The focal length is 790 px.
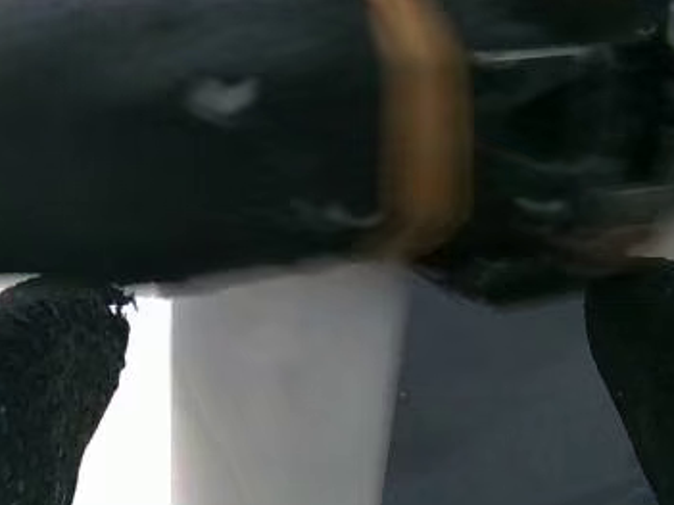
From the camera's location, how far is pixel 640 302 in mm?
91

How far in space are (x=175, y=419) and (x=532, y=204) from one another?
65 mm

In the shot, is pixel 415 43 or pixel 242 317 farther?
pixel 242 317

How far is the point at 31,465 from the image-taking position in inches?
2.82

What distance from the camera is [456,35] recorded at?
75mm

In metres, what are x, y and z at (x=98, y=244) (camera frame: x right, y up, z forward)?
(-0.022, 0.001, 0.070)

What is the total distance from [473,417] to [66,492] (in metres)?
0.223

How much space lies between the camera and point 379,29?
0.239 feet

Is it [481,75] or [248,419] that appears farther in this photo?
[248,419]

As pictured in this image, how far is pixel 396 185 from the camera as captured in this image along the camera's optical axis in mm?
77

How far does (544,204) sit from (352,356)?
3.7 centimetres

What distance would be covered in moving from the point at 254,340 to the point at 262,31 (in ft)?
0.164

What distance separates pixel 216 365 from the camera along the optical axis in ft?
0.356

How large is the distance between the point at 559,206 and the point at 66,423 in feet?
0.190

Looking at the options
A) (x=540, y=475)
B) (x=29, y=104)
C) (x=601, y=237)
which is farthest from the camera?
(x=540, y=475)

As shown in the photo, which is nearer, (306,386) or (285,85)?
(285,85)

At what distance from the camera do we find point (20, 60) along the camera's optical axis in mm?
65

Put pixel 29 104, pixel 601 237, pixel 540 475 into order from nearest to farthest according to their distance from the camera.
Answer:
pixel 29 104
pixel 601 237
pixel 540 475

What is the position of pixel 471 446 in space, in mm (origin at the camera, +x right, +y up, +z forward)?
(46, -68, 274)

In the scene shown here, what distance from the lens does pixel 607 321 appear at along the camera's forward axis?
96mm

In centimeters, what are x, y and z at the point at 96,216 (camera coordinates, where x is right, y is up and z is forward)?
(-2.2, 0.3, 6.8)

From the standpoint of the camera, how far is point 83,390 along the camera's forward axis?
0.280 ft
